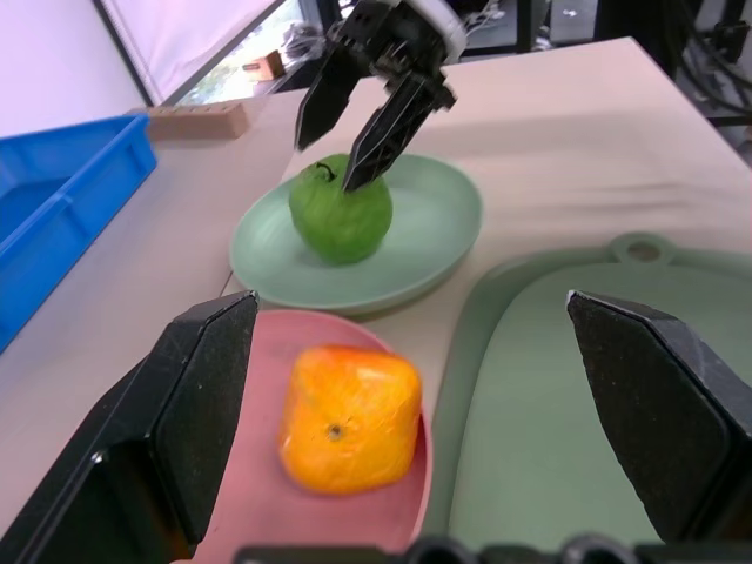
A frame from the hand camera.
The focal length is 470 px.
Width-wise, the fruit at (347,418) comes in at 6.0 cm.
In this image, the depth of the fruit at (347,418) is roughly 18.8 cm.
